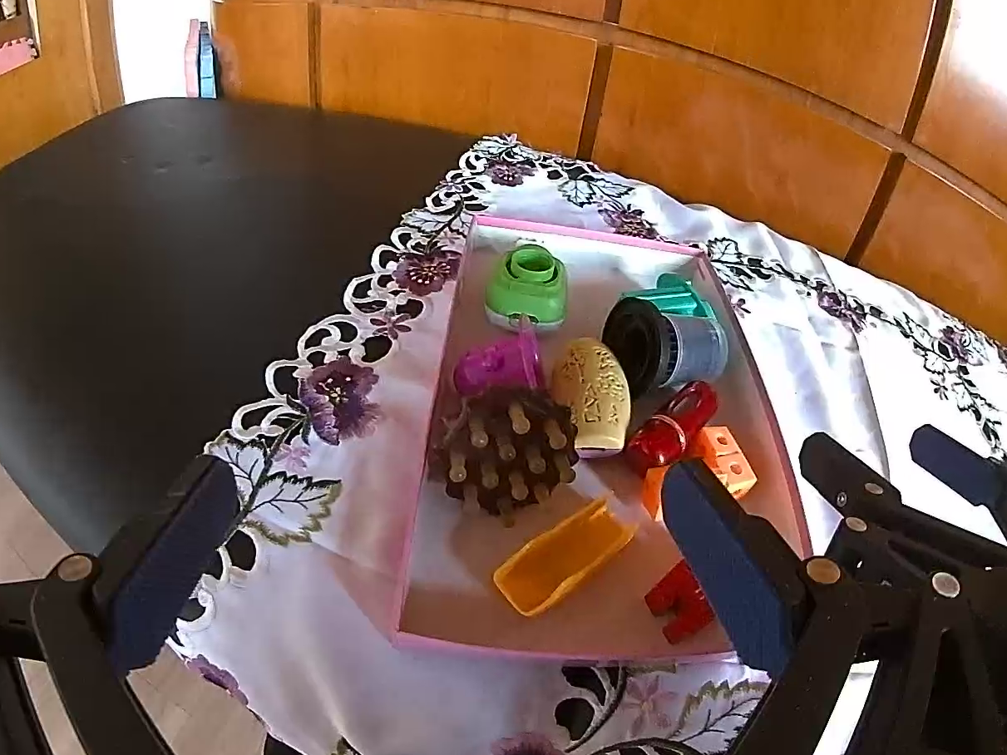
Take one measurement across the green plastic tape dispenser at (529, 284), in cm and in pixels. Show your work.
Real size: about 4.7 cm
Edge pixels: (489, 281), (566, 288)
Size in pixels = sqrt((566 - 489)^2 + (288 - 281)^2) = 77 px
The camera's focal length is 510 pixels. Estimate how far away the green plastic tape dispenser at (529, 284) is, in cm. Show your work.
Distance = focal length * real size / size in pixels = 510 * 4.7 / 77 = 31.1 cm
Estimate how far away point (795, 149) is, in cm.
46.6
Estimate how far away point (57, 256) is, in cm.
37.2
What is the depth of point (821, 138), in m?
0.444
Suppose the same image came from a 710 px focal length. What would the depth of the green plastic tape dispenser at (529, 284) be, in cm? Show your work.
Distance = focal length * real size / size in pixels = 710 * 4.7 / 77 = 43.3 cm
